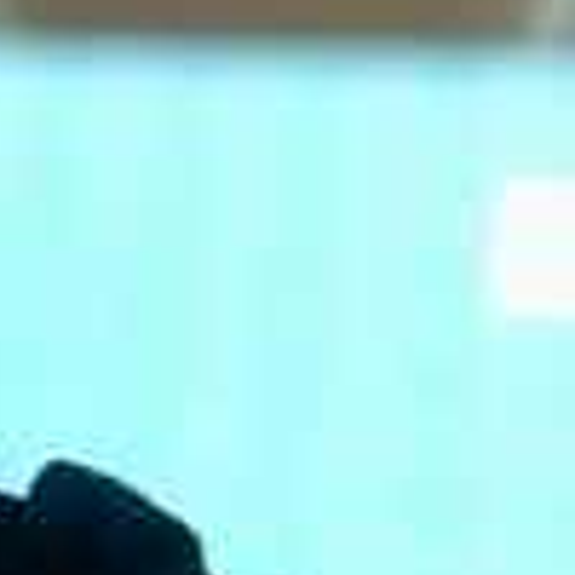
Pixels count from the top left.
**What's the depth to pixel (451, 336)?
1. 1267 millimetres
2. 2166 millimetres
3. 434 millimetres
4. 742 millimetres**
4

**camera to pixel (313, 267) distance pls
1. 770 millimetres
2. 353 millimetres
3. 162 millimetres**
1

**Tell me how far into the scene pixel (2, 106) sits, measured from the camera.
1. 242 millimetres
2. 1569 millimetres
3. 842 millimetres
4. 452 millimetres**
3

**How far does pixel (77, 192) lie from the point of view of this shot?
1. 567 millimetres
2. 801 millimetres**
2

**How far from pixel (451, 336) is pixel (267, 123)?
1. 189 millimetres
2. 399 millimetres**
1

